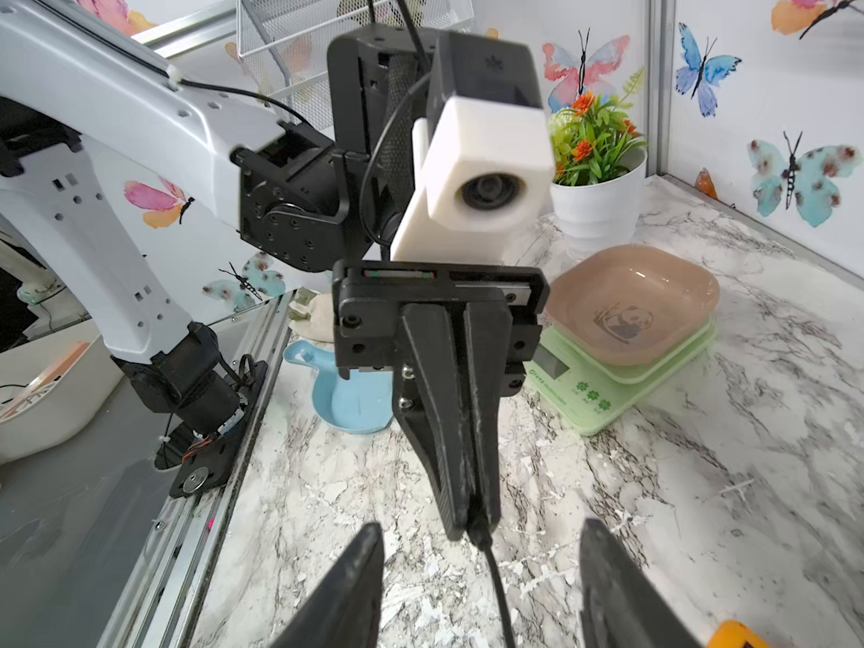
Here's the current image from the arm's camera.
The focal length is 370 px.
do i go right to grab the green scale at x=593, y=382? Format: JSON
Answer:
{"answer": true}
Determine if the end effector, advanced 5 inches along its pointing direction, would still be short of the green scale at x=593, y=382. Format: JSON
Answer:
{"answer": true}
